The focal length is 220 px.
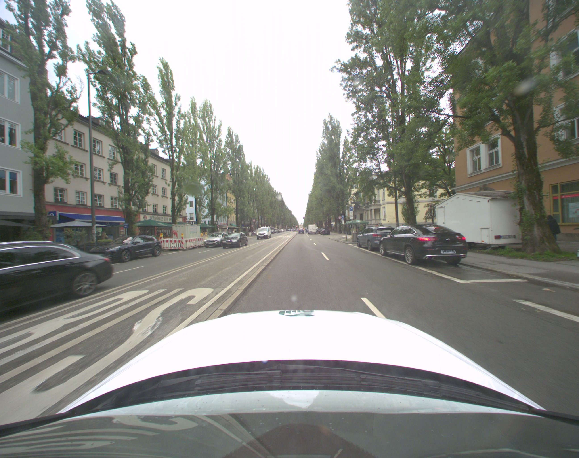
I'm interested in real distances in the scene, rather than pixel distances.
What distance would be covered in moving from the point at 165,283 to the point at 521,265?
1126 cm

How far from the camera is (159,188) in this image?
34822mm

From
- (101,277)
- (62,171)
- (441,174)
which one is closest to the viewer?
(101,277)

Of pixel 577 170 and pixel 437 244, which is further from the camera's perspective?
pixel 577 170

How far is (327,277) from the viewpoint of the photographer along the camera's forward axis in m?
6.59

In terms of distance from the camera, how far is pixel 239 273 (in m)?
7.05

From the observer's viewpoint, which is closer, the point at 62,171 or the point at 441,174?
the point at 62,171

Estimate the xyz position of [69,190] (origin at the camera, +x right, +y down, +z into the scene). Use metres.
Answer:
(-21.89, -3.61, 21.18)

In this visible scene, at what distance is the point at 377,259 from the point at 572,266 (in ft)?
19.3

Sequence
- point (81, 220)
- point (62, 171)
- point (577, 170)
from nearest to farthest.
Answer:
point (577, 170) → point (62, 171) → point (81, 220)

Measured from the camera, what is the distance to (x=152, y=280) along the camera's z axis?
259 inches

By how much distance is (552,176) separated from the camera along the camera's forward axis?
44.5 ft

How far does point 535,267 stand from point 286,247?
13538 mm

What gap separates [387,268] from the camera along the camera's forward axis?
7.92m

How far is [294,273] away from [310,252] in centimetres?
650

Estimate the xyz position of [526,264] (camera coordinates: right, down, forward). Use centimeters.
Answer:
(791, 125, 736)

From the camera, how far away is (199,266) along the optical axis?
8.83 metres

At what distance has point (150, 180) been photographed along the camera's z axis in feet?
71.2

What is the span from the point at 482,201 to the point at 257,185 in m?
72.4

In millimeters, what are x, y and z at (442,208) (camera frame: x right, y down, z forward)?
(9327, -1159, 13530)

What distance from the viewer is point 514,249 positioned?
9.88 meters

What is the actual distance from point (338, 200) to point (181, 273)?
51073 mm

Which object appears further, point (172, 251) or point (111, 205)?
point (111, 205)
